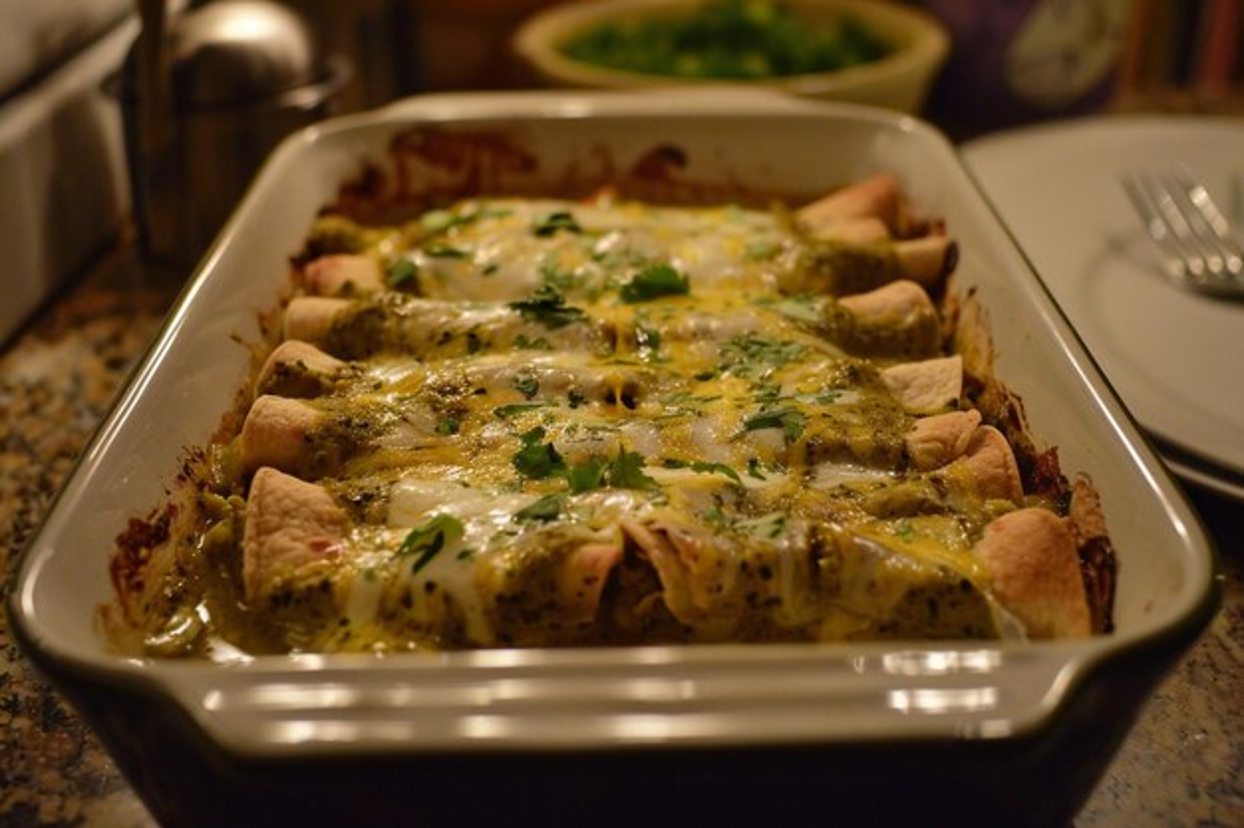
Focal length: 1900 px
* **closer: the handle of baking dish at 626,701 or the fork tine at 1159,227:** the handle of baking dish
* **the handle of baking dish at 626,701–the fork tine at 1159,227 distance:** 0.342 m
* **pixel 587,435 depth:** 0.433 m
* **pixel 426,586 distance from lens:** 0.386 m
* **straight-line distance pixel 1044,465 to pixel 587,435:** 0.103 m
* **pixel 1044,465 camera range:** 0.426 m
